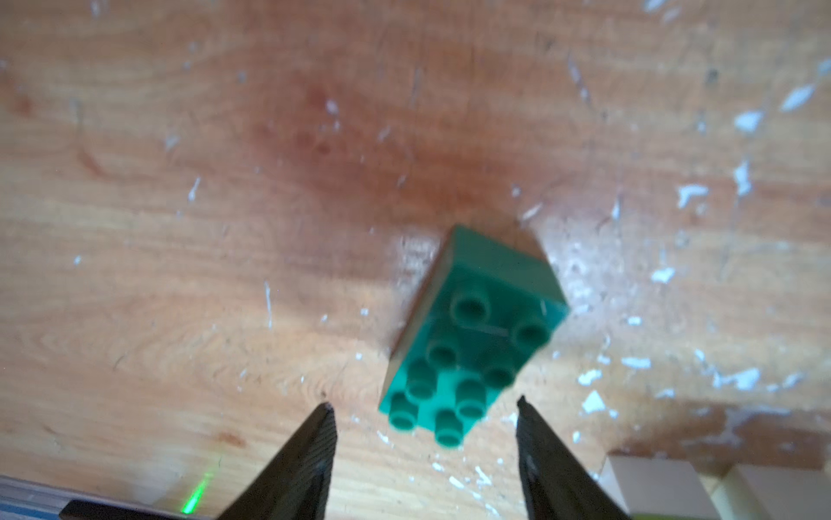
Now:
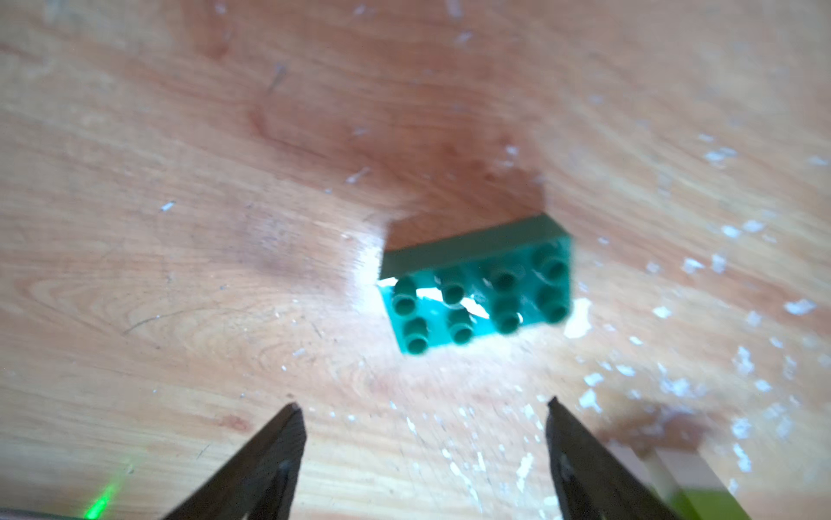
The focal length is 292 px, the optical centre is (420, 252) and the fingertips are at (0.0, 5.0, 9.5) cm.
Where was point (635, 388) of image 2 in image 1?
[665, 385]
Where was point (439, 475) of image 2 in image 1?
[441, 488]
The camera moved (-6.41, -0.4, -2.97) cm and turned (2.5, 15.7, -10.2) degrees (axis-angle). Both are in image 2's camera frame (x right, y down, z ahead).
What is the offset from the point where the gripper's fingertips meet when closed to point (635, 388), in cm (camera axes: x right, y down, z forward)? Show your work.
Match in image 1: (665, 385)
Lens distortion: small
Corrected for the turn = (665, 385) rotated by (-2.5, -15.7, 10.2) degrees = (533, 408)
Shift in x = 533 − 635 = -102 px
Pixels from centre = 533 − 420 = 113 px
Depth = (focal length × move right − pixels from centre × move ahead) ÷ shift = (292 × (-6.41) − 113 × (-2.97)) ÷ (-102) = (-1871.72 − (-335.61)) ÷ (-102) = -1536.11 ÷ (-102) = 15.1 cm
Right of the camera ≈ 11.1 cm
Down from the camera ≈ 6.6 cm
Offset = (right, down, depth) − fingertips = (11.1, 6.6, 15.1) − (0.0, 5.0, 9.5) = (11.1, 1.6, 5.6) cm
Between the fingers? no
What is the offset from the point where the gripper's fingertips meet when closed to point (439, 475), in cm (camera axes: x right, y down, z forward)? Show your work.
Match in image 1: (441, 488)
Lens distortion: small
Corrected for the turn = (441, 488) rotated by (-2.5, -15.7, 10.2) degrees = (312, 512)
Shift in x = 312 − 439 = -127 px
Pixels from centre = 312 − 420 = -108 px
Depth = (focal length × move right − pixels from centre × move ahead) ÷ shift = (292 × (-6.41) − (-108) × (-2.97)) ÷ (-127) = (-1871.72 − 320.76) ÷ (-127) = -2192.48 ÷ (-127) = 17.3 cm
Right of the camera ≈ 1.1 cm
Down from the camera ≈ 12.4 cm
Offset = (right, down, depth) − fingertips = (1.1, 12.4, 17.3) − (0.0, 5.0, 9.5) = (1.1, 7.4, 7.8) cm
Between the fingers? no
